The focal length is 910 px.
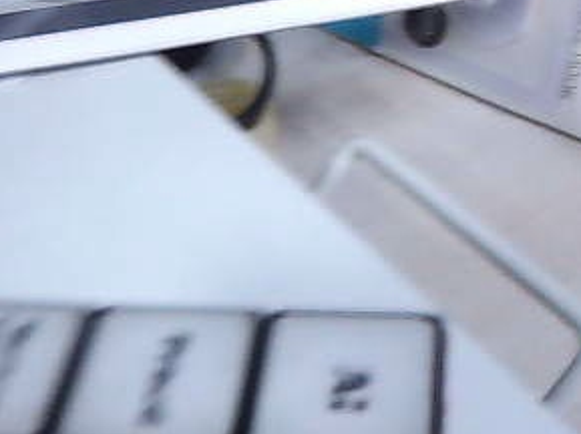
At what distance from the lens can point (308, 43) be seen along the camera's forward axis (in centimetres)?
33.7

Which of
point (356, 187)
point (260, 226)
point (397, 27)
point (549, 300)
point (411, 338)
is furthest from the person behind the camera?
point (397, 27)

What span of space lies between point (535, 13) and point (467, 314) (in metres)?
0.099

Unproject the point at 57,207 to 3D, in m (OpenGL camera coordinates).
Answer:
(-0.051, 0.002, -0.202)

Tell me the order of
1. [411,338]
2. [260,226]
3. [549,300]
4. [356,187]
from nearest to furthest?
[411,338] → [260,226] → [549,300] → [356,187]

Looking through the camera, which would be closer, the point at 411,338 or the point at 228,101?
the point at 411,338

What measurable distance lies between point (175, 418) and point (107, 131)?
0.140 meters

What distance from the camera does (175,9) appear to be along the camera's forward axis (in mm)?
241

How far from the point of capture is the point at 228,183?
20.1 cm

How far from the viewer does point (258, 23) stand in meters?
0.239

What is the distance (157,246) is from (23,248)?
0.029 meters

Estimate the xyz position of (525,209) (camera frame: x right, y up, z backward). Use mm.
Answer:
(69, 2, -265)

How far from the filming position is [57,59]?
0.775 ft

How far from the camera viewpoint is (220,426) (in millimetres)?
87

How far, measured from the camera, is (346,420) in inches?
3.38

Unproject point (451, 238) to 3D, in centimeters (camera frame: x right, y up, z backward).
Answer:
(4.6, -0.6, -25.9)

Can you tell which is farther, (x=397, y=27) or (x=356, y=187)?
(x=397, y=27)

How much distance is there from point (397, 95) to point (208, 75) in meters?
0.066

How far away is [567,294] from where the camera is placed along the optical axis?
240 mm

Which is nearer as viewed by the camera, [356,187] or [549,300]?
[549,300]

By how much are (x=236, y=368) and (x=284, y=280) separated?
0.087 m

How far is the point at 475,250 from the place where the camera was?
0.255 metres

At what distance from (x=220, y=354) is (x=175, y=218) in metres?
0.104
